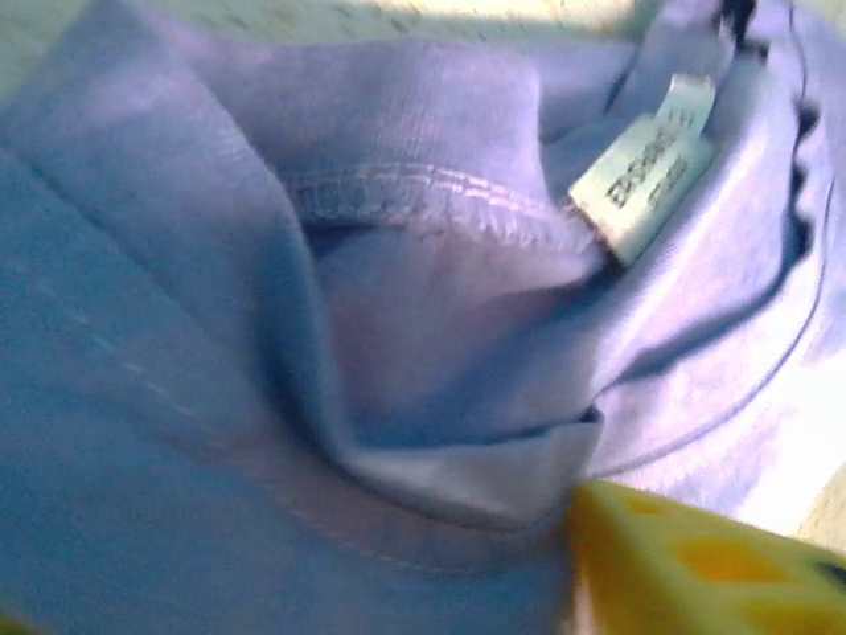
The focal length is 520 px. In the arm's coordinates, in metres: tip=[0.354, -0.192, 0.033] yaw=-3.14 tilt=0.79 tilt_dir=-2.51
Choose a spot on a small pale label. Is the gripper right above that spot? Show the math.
Small pale label: pixel (636, 184)
Going straight down, the gripper lands at: (429, 506)
Gap right in the picture ≈ 0.059 m
Gap up in the picture ≈ 0.064 m
Picture right, in the arm's axes = (cos(yaw), sin(yaw)) = (cos(-3.14), sin(-3.14)) = (-1.000, -0.002)
Picture up, in the arm's axes = (-sin(yaw), cos(yaw)) = (0.002, -1.000)
Move = gap right * picture right + gap up * picture up = 0.059 * (-1.000, -0.002) + 0.064 * (0.002, -1.000) = (-0.059, -0.064) m
New position = tip + move = (0.354, -0.192) + (-0.059, -0.064) = (0.295, -0.256) m
Distance to move = sqrt((-0.059)^2 + (-0.064)^2) = 0.087 m
Lined up (within 0.02 m)? 0.087 >= 0.02, so no
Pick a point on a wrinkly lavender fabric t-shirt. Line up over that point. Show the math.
Wrinkly lavender fabric t-shirt: pixel (225, 212)
Going straight down, the gripper lands at: (429, 506)
Gap right in the picture ≈ -0.033 m
Gap up in the picture ≈ 0.050 m
Picture right, in the arm's axes = (cos(yaw), sin(yaw)) = (cos(-3.14), sin(-3.14)) = (-1.000, -0.002)
Picture up, in the arm's axes = (-sin(yaw), cos(yaw)) = (0.002, -1.000)
Move = gap right * picture right + gap up * picture up = -0.033 * (-1.000, -0.002) + 0.050 * (0.002, -1.000) = (0.033, -0.050) m
New position = tip + move = (0.354, -0.192) + (0.033, -0.050) = (0.387, -0.242) m
Distance to move = sqrt(0.033^2 + (-0.050)^2) = 0.060 m
Lined up to begin with (within 0.02 m)? 0.060 >= 0.02, so no
